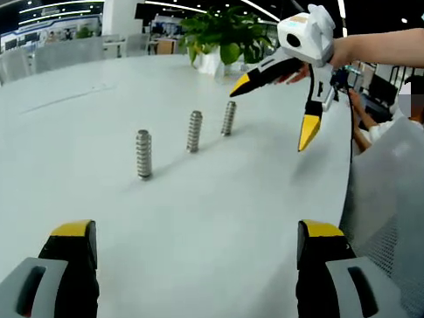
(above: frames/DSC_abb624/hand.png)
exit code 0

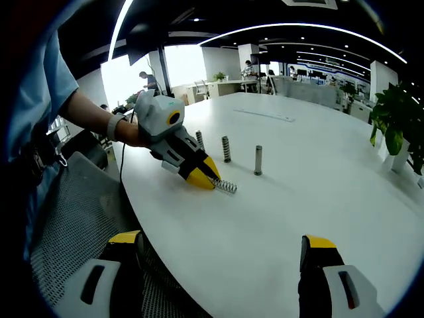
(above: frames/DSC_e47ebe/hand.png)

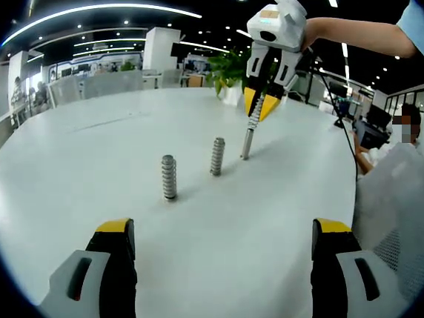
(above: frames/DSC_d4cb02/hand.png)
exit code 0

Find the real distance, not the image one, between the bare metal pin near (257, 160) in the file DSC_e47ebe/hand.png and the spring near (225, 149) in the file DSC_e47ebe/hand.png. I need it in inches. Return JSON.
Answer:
{"result_in": 3.0}
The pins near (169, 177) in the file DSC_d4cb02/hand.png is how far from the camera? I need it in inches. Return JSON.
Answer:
{"result_in": 6.5}
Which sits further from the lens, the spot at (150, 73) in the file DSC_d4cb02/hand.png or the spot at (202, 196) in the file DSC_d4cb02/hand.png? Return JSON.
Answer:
{"result": "spot at (150, 73) in the file DSC_d4cb02/hand.png"}
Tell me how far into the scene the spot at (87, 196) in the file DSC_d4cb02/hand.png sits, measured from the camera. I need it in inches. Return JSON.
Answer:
{"result_in": 6.3}
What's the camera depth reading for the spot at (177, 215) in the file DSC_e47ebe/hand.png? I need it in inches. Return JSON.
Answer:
{"result_in": 8.4}
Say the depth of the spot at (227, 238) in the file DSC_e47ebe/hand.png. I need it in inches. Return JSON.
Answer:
{"result_in": 6.8}
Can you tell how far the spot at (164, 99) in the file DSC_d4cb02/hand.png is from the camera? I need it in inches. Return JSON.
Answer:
{"result_in": 27.2}
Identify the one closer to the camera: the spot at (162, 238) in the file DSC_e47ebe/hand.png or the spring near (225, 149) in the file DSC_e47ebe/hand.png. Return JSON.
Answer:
{"result": "spot at (162, 238) in the file DSC_e47ebe/hand.png"}
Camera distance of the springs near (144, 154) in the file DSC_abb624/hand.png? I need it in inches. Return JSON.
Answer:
{"result_in": 7.0}
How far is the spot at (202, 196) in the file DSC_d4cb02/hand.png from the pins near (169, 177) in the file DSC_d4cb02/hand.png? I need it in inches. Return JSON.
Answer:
{"result_in": 2.1}
